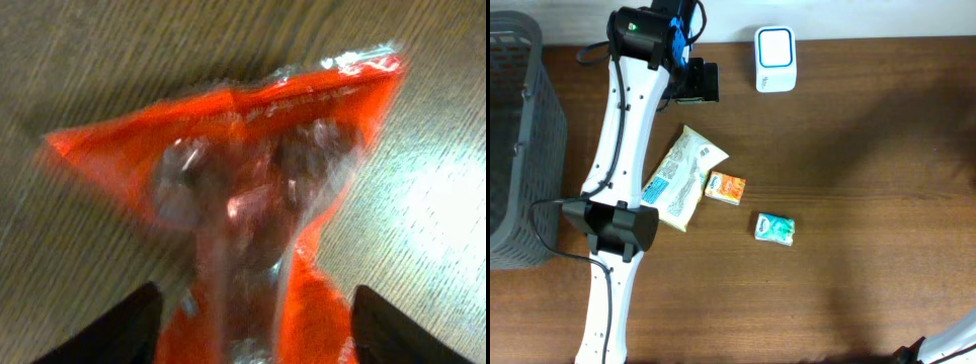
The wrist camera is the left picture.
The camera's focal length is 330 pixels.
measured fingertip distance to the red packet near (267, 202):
49mm
